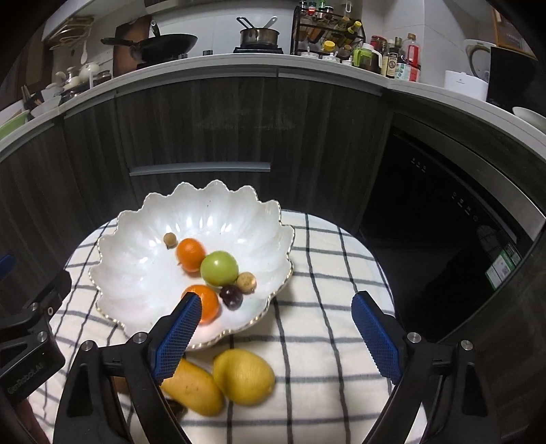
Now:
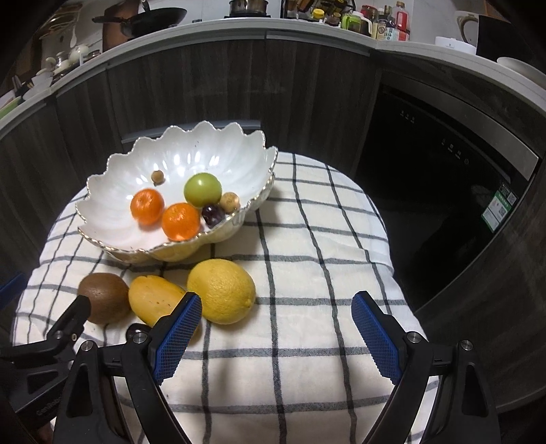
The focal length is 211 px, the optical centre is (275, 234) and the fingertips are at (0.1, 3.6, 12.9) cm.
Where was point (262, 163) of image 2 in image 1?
[278, 240]
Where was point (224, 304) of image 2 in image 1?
[249, 394]
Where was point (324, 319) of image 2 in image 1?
[332, 395]
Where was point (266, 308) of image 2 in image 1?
[282, 386]
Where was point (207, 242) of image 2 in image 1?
[229, 334]
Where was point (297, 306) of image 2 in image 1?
[309, 384]
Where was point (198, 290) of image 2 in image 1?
[222, 378]
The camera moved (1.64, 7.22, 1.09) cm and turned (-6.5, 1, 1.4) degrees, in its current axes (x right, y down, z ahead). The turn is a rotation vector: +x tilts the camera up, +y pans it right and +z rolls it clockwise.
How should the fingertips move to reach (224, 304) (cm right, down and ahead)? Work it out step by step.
In image 1: (249, 394)
Lens distortion: too large to triangulate
Depth by eye ≈ 15.0 cm
Right of the camera ≈ -3.9 cm
Down from the camera ≈ 5.3 cm
Offset = (right, down, depth) − fingertips = (-3.9, 5.3, 15.0) − (0.1, 3.6, 12.9) = (-4.0, 1.7, 2.1) cm
Would closing now pinch that exact spot? no
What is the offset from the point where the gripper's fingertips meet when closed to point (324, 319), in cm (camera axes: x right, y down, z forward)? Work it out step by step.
In image 1: (332, 395)
Lens distortion: too large to triangulate
Depth by eye ≈ 18.7 cm
Right of the camera ≈ 4.6 cm
Down from the camera ≈ 8.1 cm
Offset = (right, down, depth) − fingertips = (4.6, 8.1, 18.7) − (0.1, 3.6, 12.9) = (4.5, 4.5, 5.8) cm
Would closing now pinch that exact spot? no
